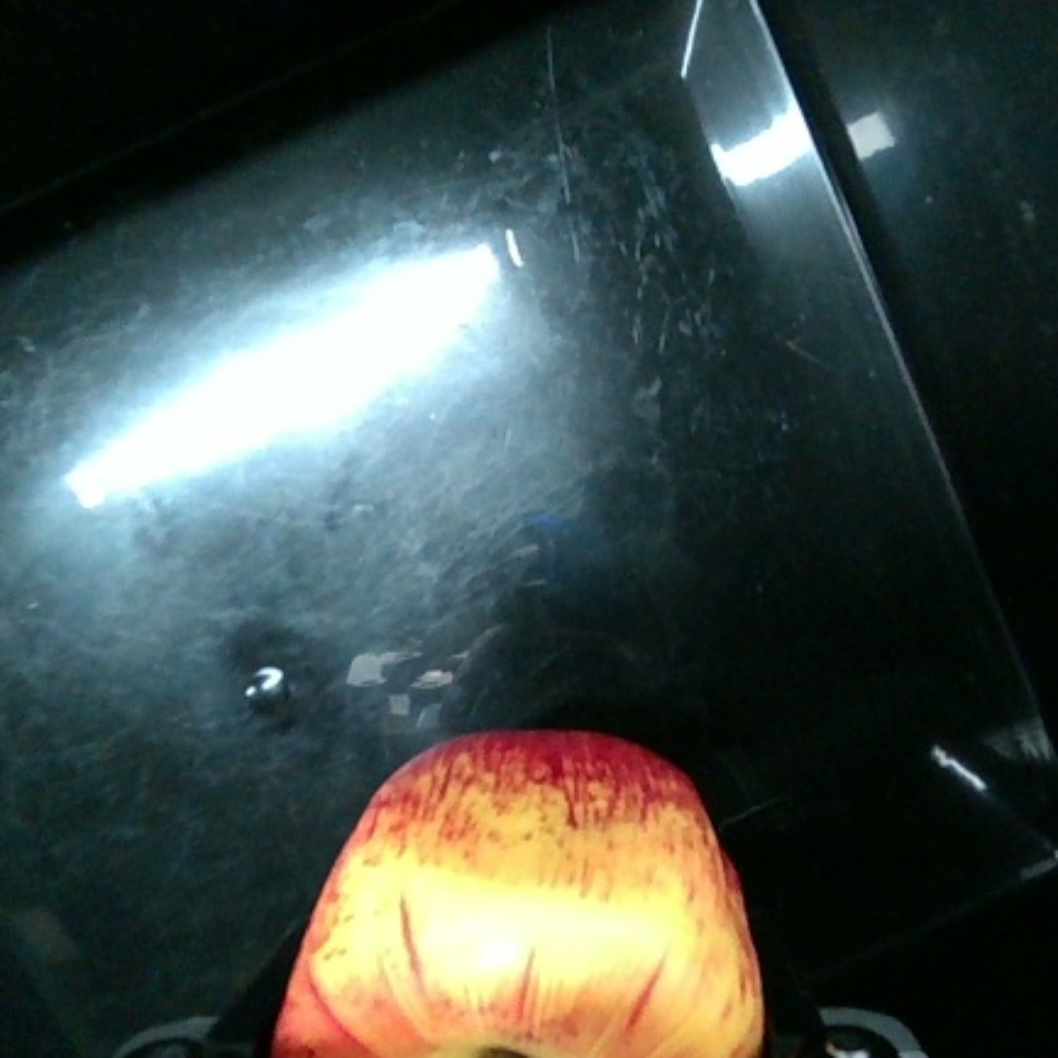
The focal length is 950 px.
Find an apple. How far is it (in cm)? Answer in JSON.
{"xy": [526, 988], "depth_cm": 10.9}
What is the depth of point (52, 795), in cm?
20.3
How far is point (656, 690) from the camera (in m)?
0.205
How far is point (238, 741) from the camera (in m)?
0.203
